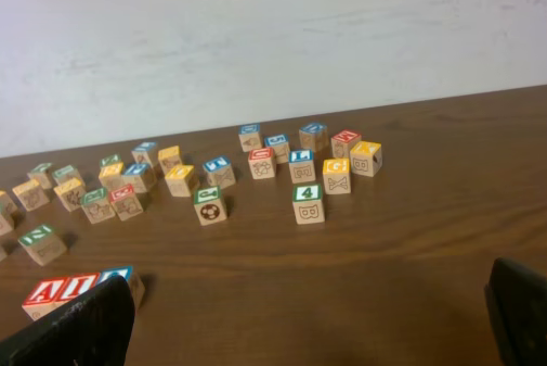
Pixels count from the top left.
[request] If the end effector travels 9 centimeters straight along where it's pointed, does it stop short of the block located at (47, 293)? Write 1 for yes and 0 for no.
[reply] 1
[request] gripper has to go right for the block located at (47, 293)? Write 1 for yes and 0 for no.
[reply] 0
